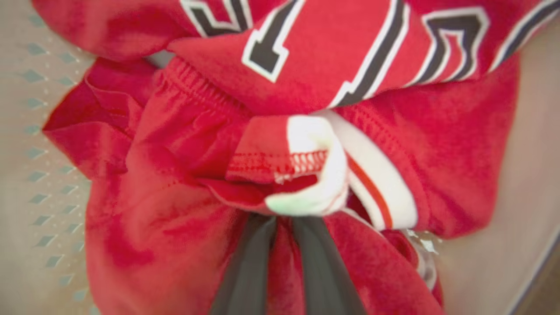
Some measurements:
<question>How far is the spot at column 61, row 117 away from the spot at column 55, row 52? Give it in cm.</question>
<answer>3.4 centimeters</answer>
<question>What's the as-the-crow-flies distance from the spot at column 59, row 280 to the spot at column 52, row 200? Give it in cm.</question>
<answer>4.8 centimeters</answer>
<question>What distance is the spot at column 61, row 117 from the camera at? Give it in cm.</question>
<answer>11.2 centimeters</answer>
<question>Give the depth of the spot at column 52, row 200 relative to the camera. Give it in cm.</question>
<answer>11.5 centimeters</answer>
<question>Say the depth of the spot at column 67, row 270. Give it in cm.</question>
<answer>12.1 centimeters</answer>
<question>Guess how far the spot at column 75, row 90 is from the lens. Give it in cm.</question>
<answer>11.5 centimeters</answer>
